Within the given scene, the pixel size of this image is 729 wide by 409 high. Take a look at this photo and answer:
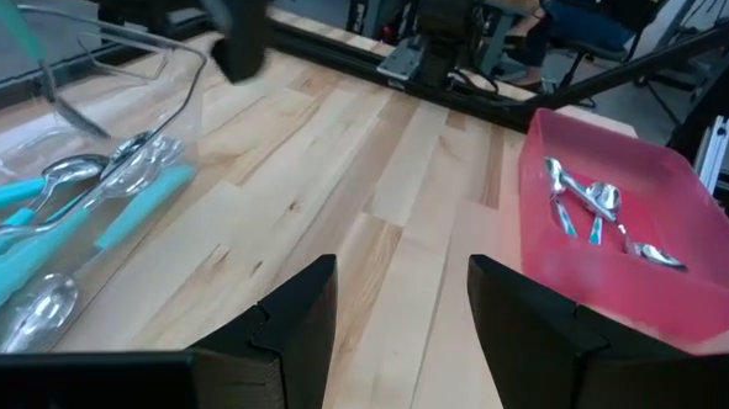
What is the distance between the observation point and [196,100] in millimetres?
468

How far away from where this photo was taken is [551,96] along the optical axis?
57.2 cm

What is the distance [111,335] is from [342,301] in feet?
0.490

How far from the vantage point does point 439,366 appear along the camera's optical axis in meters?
0.274

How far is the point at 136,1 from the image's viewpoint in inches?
7.54

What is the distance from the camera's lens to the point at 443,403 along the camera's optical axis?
0.255m

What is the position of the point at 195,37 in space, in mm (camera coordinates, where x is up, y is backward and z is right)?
(253, -601, -255)

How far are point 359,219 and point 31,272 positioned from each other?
0.794ft

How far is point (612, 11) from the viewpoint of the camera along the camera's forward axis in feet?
5.745

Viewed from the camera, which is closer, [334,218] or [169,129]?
[334,218]

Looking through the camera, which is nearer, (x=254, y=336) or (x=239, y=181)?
(x=254, y=336)

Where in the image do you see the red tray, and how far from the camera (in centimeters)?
(609, 267), 31.5 centimeters

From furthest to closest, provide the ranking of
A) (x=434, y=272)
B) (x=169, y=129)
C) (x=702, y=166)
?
(x=702, y=166) → (x=169, y=129) → (x=434, y=272)

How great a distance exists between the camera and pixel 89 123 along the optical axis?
0.384 metres

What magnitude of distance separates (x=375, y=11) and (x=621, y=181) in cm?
169.1

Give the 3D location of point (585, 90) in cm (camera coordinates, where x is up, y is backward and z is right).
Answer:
(15.7, -54.3, 30.3)

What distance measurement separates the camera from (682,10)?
3.489m

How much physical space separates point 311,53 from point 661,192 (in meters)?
0.529
